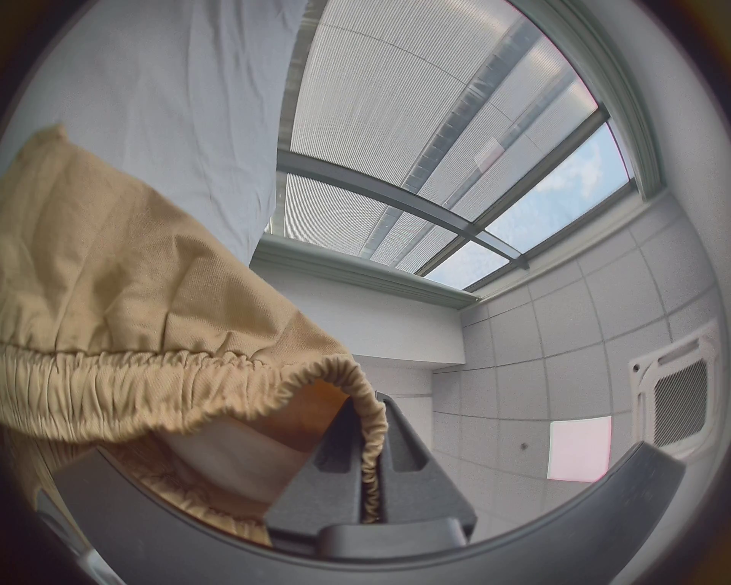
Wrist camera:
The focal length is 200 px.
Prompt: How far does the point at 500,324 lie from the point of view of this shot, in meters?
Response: The depth is 2.06 m.

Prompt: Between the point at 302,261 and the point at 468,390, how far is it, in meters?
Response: About 2.59 m, straight-line.

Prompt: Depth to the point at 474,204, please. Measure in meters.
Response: About 1.39 m from the camera.

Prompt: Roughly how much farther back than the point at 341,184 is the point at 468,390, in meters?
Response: 1.07 m, approximately.

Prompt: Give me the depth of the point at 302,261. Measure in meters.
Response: The point at 302,261 sits about 1.81 m away.

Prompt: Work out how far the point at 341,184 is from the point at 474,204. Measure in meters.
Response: 1.06 m

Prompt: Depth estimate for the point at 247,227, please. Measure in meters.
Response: Depth: 0.91 m.

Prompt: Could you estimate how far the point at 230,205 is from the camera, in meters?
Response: The camera is 0.65 m from the point at 230,205.

